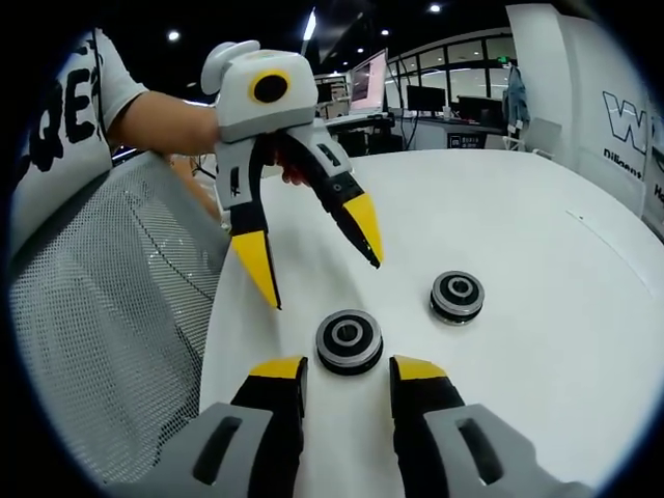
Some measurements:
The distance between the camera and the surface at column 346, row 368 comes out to 4.7 in.
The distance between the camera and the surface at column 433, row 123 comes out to 65.9 in.
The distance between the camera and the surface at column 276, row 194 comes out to 16.2 in.
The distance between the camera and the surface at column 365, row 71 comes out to 24.0 in.
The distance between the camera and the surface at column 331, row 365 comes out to 4.8 in.
